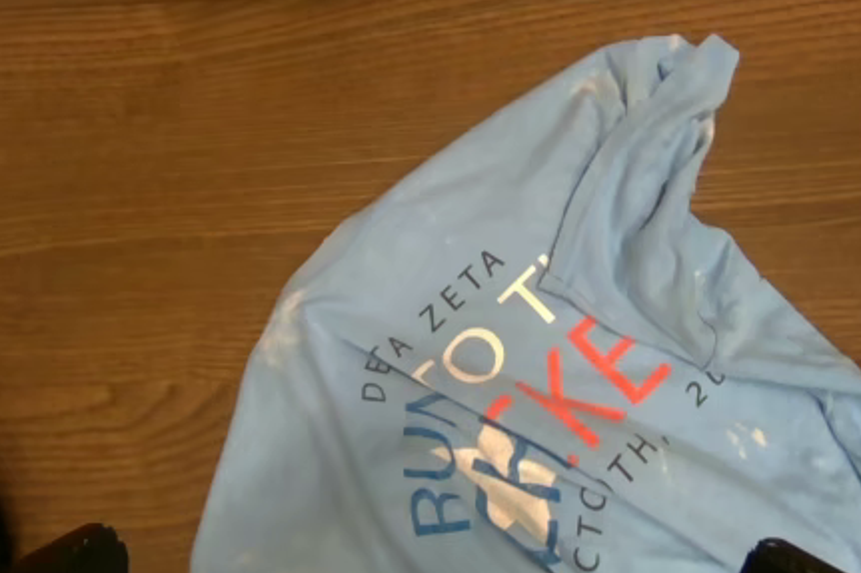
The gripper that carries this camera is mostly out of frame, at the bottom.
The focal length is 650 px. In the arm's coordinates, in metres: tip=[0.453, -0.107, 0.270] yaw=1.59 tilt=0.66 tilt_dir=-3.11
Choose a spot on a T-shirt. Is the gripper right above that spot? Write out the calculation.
T-shirt: at (552, 410)
Spot straight below the gripper: (437, 493)
Error right in the picture ≈ 0.064 m
Error up in the picture ≈ 0.048 m
Picture right, in the arm's axes = (cos(yaw), sin(yaw)) = (cos(1.59), sin(1.59)) = (-0.019, 1.000)
Picture up, in the arm's axes = (-sin(yaw), cos(yaw)) = (-1.000, -0.019)
Move = error right · picture right + error up · picture up = 0.064 · (-0.019, 1.000) + 0.048 · (-1.000, -0.019) = (-0.049, 0.063) m
Target = tip + move = (0.453, -0.107) + (-0.049, 0.063) = (0.404, -0.044) m
Distance to move = √((-0.049)² + 0.063²) = 0.080 m
Lined up (within 0.02 m)? 0.080 ≥ 0.02, so no
